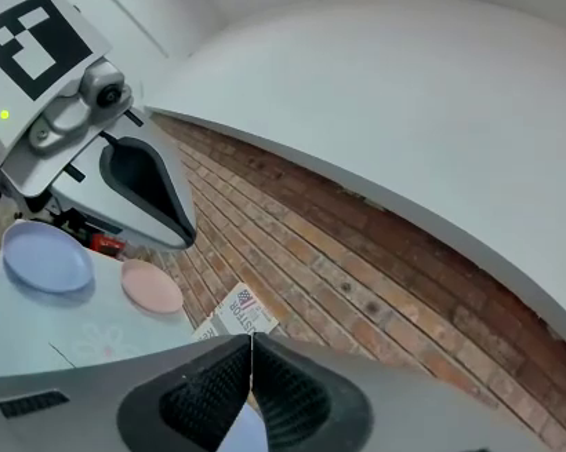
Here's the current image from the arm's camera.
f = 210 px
> Am I right that the spot at (236, 346) is closer to the camera than the spot at (374, 120), or not? Reply YES or NO.
YES
> Distance of the spot at (236, 346) relative to the spot at (403, 104)? Use a full sentence.
Taking depth into account, the spot at (403, 104) and the spot at (236, 346) are 76.0 centimeters apart.
> depth check: the spot at (373, 226) vs the spot at (94, 70), which is farther
Use a full sentence.
In terms of distance to the camera, between the spot at (373, 226) and the spot at (94, 70) the larger belongs to the spot at (373, 226).
> Does the spot at (370, 200) lie beyond 37 centimeters of the camera? Reply YES or NO.
YES
> What's the depth to the spot at (388, 124)? Use a full sentence.
From where the picture was taken, the spot at (388, 124) is about 55.8 centimeters away.
